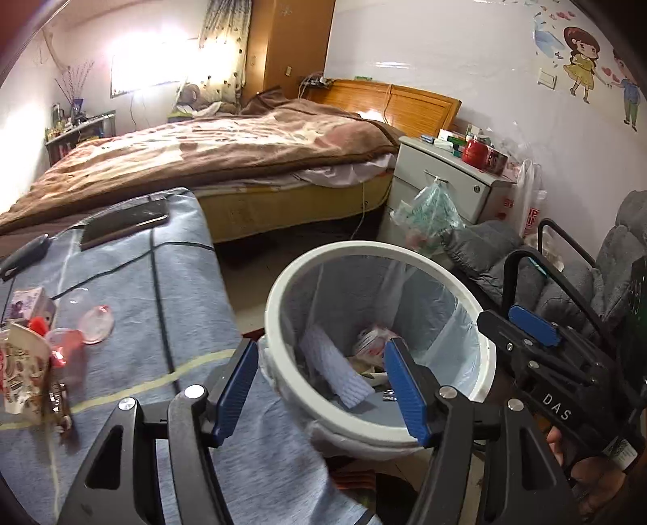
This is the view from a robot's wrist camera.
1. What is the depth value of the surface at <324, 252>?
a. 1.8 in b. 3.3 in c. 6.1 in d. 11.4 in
d.
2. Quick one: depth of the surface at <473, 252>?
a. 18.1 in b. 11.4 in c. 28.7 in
a.
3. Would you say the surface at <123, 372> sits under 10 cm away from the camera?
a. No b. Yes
a.
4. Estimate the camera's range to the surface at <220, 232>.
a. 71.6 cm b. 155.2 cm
a.
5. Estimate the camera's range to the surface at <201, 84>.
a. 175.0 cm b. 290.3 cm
a.
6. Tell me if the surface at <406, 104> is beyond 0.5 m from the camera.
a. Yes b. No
a.
